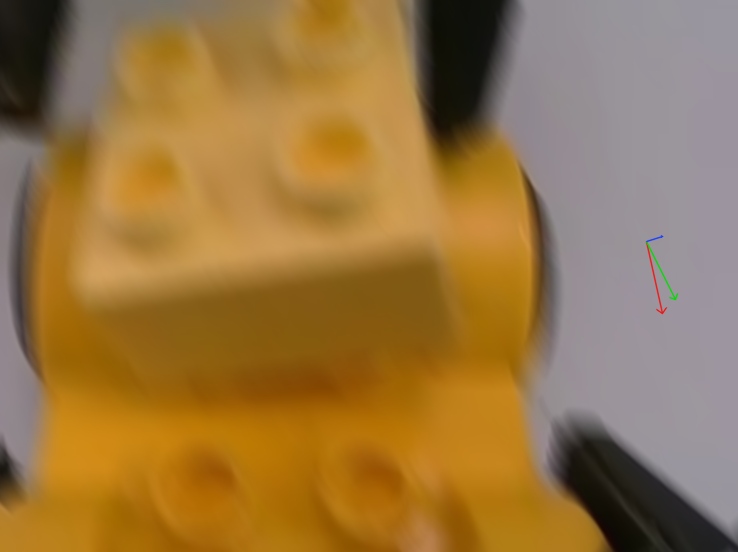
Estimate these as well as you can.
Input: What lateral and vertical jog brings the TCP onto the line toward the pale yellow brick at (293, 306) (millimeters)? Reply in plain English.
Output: To center the pale yellow brick at (293, 306) on the tool axis, the gripper moves 1 millimetre right and 28 millimetres up.
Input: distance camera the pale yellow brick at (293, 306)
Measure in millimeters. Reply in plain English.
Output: Along the camera's viewing axis, the pale yellow brick at (293, 306) is 77 millimetres out.
